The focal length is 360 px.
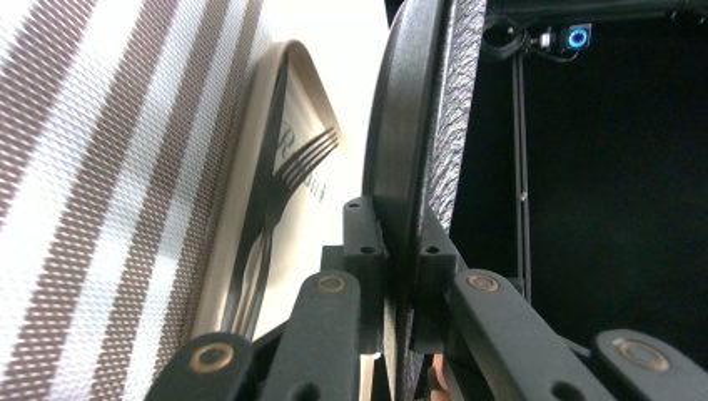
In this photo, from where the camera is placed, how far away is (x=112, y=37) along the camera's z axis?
10.1cm

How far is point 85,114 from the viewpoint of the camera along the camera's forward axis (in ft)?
0.31

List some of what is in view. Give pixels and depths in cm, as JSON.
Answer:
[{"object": "plate", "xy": [418, 126], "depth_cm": 7.7}]

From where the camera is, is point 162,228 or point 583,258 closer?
point 162,228

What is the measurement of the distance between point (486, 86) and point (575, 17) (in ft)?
1.09

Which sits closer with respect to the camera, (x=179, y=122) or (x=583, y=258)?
(x=179, y=122)

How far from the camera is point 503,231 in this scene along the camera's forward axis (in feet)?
3.84

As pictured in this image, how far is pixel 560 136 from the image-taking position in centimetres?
116.3

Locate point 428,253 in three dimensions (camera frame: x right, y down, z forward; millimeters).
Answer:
(16, 11, 79)

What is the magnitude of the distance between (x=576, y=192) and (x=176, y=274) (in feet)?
4.09

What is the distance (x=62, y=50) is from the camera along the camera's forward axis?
88mm

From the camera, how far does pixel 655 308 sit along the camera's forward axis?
1.02 m

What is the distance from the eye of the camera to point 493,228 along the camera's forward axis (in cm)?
118.0

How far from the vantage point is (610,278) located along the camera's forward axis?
105.4 cm

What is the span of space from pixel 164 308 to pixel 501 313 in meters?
0.11

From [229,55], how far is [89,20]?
65 millimetres

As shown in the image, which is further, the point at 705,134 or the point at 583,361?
the point at 705,134

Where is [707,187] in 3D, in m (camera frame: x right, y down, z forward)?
(1.003, -0.037, 1.023)
